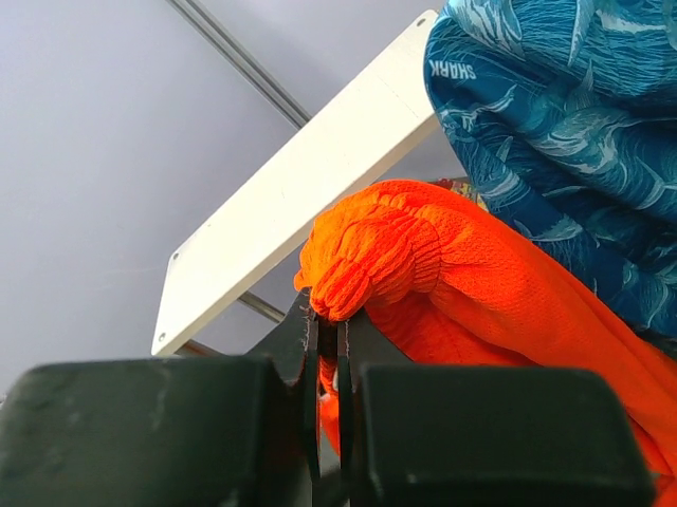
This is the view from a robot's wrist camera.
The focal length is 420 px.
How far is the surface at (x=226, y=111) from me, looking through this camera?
0.786 m
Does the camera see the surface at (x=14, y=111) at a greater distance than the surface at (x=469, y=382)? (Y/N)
Y
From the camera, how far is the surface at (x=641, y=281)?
0.319 m
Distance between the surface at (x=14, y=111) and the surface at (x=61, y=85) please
0.076 m
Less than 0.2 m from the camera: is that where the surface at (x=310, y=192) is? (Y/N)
N
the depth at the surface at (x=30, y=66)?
0.583 m
